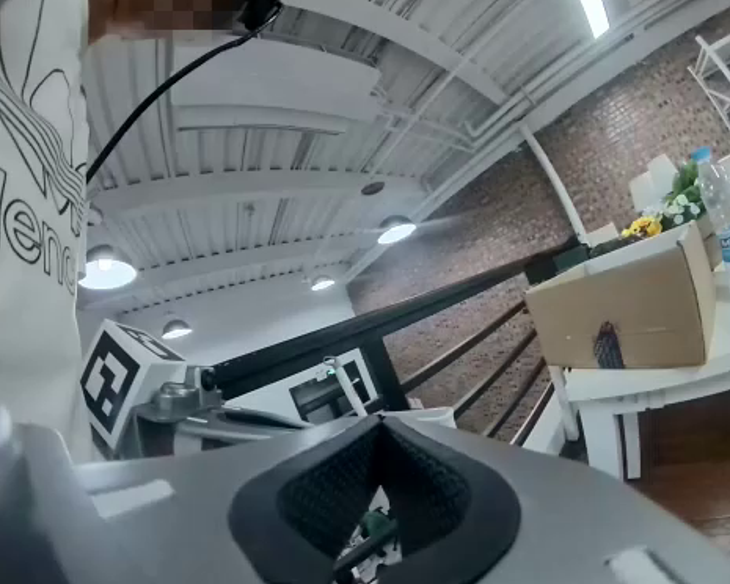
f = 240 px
1. Can you tell how far point (236,239) is from the camera, in meters? Digits only.
3.53
2. Which one is farther, camera-wise: point (377,164) or point (429,247)?
point (429,247)
3. does point (200,382) sit closer to the lens than point (222,192) does
Return a boolean.
True
4. For this image, determine the depth of point (438,250). Use meters. Digits only.
3.88
5. Does point (272,121) sit beyond the 4 metres mark from the camera? Return a boolean.
False
6. What distance separates point (429,247) from point (438,250), in meters? Digits only.
0.21
7. how far is it point (222,192) to point (377,164)
Use meters. Digits only.
1.84
8. If you stretched a string from point (200,382) straight to point (272,121), how long would it be, in meters? Digits only.
2.08
